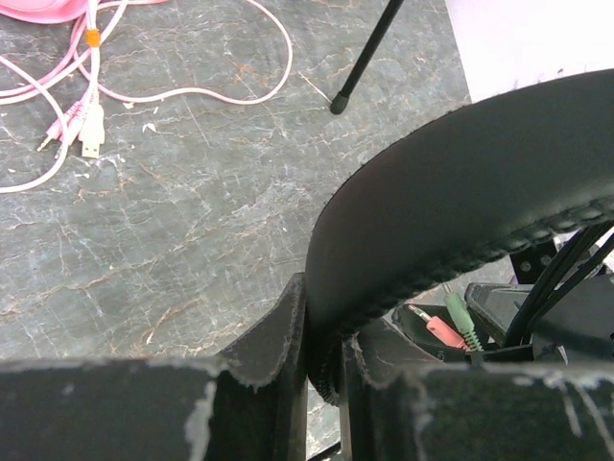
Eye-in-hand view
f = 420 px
Estimate depth: pixel (19,128). Measure in metres. No need to be exact. Answer: Around 0.31 meters.
Which one is deeper in the image, pixel (347,247) or pixel (22,28)? Answer: Pixel (22,28), by depth.
Checking: how far is pixel (347,247) from pixel (22,28)? Measure in metres. No need to be exact. Answer: Somewhere around 0.37 meters.
Find the distance between pixel (27,62) and the camera. Measure in metres. No need to be exact. Answer: Roughly 0.33 meters from the viewpoint.
Depth ordering question: pixel (90,164) in front of pixel (450,262) relative to the camera? True or false? Answer: False.
Looking at this photo, what's the depth of pixel (150,63)? Measure in metres. No need to be exact. Answer: Its depth is about 0.39 meters.
